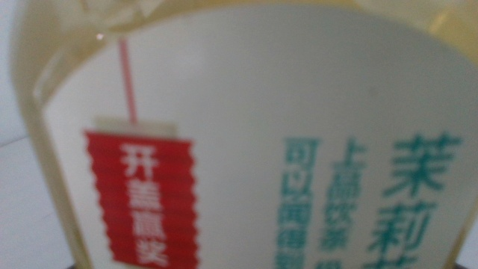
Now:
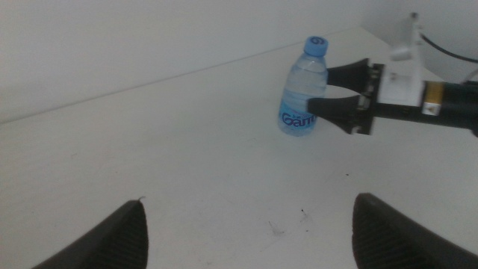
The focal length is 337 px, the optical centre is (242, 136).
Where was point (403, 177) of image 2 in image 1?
out of view
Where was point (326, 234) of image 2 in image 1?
out of view
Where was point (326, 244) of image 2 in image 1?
out of view
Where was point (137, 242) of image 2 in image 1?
on the gripper
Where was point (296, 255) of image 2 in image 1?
out of view
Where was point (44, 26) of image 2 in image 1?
out of view
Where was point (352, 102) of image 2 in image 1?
moved
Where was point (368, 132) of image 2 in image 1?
moved
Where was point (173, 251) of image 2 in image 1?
out of view
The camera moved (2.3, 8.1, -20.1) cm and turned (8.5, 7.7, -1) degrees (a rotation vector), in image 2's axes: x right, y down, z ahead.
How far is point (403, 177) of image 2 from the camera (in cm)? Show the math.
In image 1: out of view, so can't triangulate
Estimated depth ≈ 52.0 cm
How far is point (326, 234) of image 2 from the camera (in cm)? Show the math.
In image 1: out of view, so can't triangulate
Estimated depth ≈ 44.4 cm
